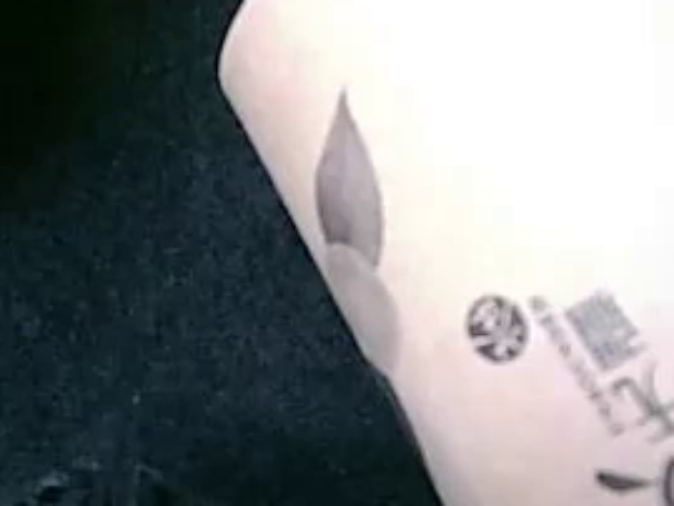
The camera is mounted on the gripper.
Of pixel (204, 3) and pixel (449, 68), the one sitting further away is pixel (204, 3).
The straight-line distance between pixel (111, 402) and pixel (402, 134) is 6.5 centimeters.
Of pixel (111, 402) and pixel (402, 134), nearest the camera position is pixel (402, 134).
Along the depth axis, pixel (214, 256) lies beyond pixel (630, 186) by 6.0 centimeters.
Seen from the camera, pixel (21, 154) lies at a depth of 15.7 centimeters.
